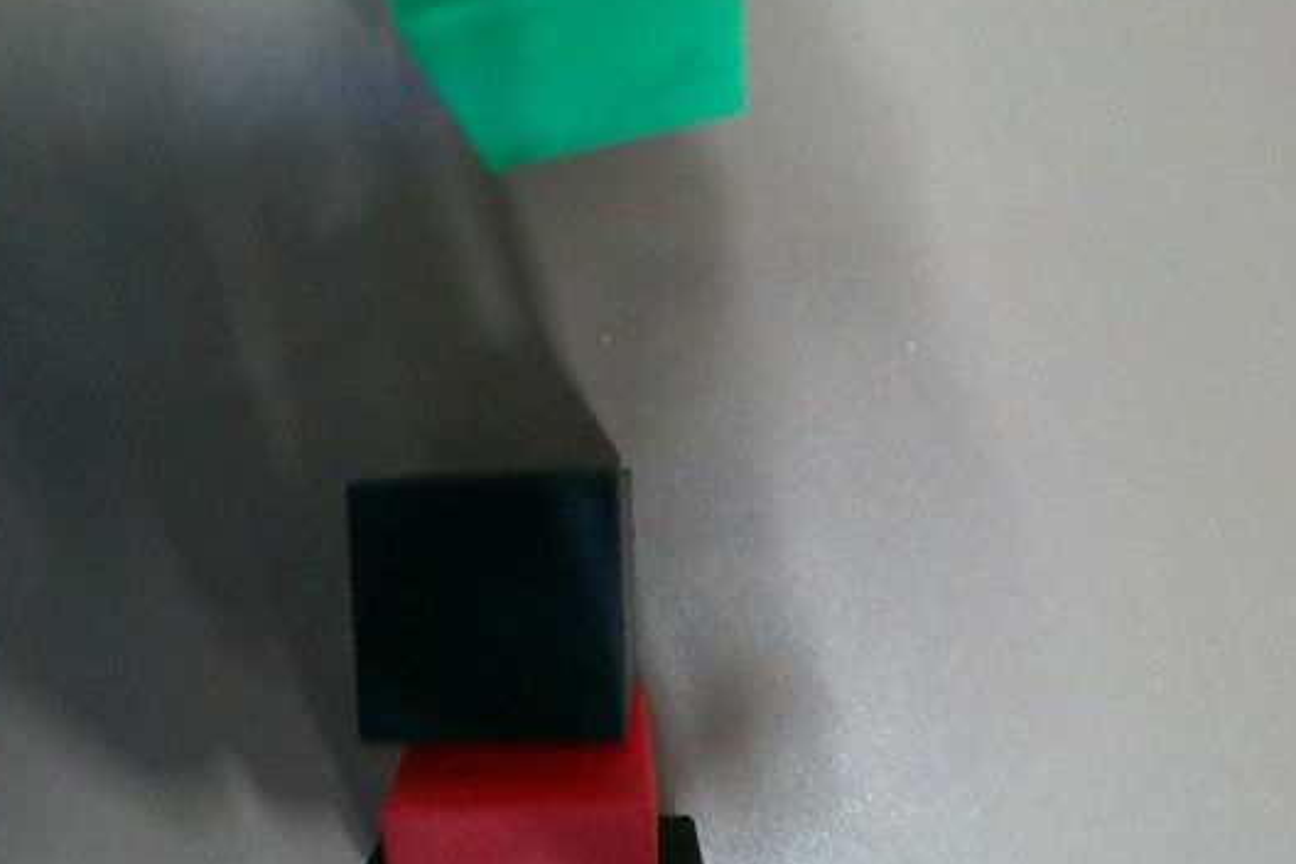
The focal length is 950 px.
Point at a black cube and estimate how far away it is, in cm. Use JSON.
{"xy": [489, 578], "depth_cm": 12.4}
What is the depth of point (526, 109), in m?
0.14
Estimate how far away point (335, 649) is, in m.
0.16
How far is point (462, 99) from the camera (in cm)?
13.0
